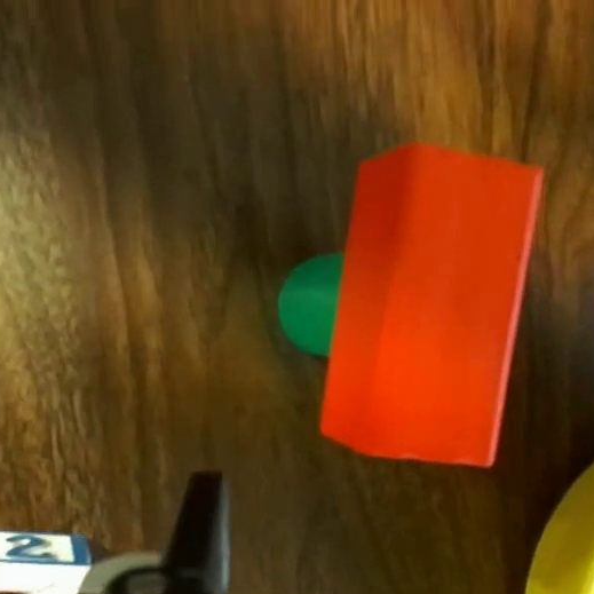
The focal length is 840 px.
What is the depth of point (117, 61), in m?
0.223
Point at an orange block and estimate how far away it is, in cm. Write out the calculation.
Position in the image: (442, 221)
Endpoints: (402, 456), (454, 152)
Apparent size = sqrt((454 - 402)^2 + (456 - 152)^2) = 308 px
Real size: about 5.9 cm
Depth = focal length * real size / apparent size = 840 * 5.9 / 308 = 16.1 cm
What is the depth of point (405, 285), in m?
0.162
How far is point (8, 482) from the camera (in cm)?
23.0
